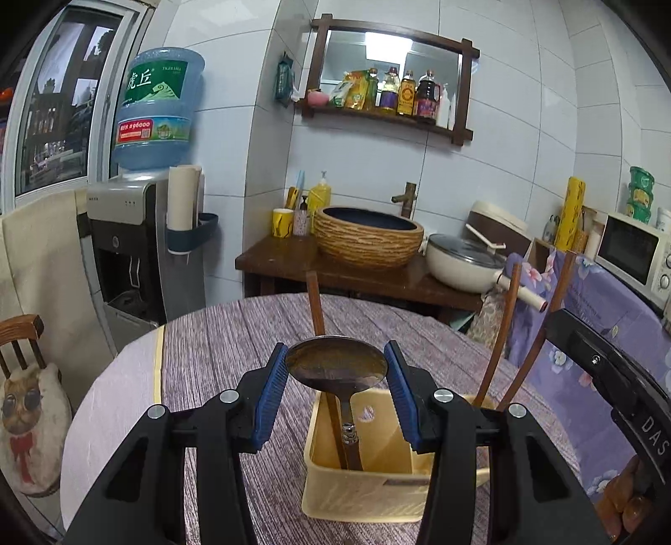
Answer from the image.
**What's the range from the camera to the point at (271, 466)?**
roughly 224mm

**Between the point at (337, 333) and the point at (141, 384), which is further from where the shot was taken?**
the point at (337, 333)

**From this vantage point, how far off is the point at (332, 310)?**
roughly 551mm

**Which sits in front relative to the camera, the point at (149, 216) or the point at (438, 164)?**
the point at (149, 216)

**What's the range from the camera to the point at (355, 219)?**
roughly 985mm

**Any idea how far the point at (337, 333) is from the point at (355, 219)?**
roughly 616mm

